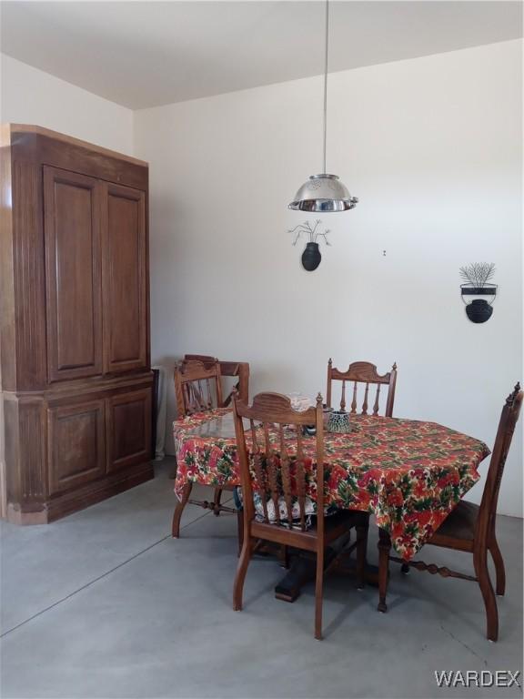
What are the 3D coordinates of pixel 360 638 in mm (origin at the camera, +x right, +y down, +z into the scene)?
(408, 1195, 2250)

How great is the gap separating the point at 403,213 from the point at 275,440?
206 cm

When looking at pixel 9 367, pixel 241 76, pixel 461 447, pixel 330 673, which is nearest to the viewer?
pixel 330 673

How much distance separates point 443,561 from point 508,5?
3.02 metres

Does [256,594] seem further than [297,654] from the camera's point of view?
Yes

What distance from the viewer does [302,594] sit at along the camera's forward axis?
258 centimetres

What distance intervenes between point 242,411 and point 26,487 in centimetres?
182

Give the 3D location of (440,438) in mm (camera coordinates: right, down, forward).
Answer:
(850, 422, 2586)

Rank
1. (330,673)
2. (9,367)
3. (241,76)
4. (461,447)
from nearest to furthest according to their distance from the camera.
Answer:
(330,673), (461,447), (9,367), (241,76)

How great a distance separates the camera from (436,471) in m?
2.18

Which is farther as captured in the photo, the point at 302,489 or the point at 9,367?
the point at 9,367

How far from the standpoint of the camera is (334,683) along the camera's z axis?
1994 millimetres

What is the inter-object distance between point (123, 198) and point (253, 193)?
1.04m

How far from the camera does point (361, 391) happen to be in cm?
389

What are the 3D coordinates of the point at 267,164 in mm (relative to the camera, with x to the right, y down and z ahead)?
(46, -1436, 4219)

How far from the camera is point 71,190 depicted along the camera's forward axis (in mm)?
3420

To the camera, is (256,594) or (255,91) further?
(255,91)

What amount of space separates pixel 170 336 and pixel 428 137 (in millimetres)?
2571

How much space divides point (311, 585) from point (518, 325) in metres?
2.09

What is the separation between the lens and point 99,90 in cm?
431

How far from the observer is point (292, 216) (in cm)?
414

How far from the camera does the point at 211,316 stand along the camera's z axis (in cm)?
455

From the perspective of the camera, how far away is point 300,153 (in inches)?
161
